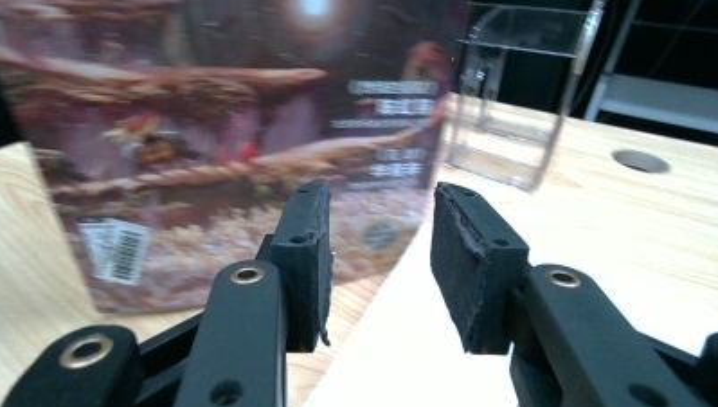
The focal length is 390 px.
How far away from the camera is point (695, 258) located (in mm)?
277

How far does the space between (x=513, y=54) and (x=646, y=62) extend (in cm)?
51.0

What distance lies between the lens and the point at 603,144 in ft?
1.401

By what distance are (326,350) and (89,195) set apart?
0.139m

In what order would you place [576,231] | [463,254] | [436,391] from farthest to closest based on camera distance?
1. [576,231]
2. [436,391]
3. [463,254]

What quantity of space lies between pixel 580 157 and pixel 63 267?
1.495ft

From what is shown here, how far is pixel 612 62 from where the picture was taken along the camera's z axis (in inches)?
59.80

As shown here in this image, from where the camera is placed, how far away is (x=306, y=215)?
8.4 centimetres

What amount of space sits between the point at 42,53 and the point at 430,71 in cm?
16.2

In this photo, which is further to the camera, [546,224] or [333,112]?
[546,224]

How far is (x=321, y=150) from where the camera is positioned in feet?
0.640

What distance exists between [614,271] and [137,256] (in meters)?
0.294

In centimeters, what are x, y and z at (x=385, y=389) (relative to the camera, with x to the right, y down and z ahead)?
(1.0, 7.2, 15.2)

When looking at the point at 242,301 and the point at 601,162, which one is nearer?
the point at 242,301

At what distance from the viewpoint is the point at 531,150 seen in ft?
1.340

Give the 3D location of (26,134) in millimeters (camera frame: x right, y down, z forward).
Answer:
(-136, -28, 155)

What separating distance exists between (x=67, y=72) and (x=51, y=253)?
176 mm

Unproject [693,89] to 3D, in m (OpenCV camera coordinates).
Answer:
(1.251, -0.428, 1.480)

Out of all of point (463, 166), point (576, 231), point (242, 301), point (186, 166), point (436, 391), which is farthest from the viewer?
point (463, 166)

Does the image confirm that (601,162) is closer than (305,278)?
No

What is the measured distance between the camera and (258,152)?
0.187 metres

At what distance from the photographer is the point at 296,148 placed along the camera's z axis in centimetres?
19.1

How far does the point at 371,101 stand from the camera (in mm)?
189
